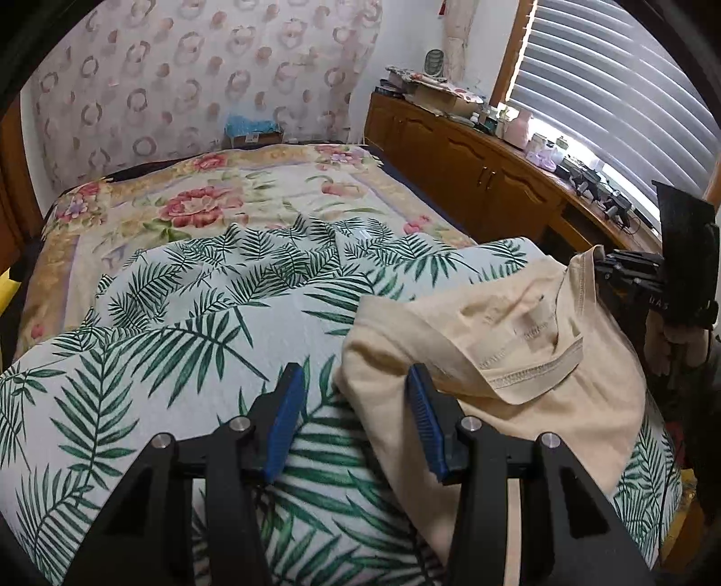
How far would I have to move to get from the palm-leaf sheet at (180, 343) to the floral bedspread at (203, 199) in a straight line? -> 76.5 cm
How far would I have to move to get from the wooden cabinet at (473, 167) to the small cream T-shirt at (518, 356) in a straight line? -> 138.2 cm
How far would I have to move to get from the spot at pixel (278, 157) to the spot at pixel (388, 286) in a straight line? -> 99.9 cm
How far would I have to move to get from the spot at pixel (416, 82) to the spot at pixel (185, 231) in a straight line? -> 156.3 cm
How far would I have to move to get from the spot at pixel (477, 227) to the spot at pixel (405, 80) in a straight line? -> 105.0 cm
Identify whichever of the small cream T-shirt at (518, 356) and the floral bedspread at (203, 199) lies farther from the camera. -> the floral bedspread
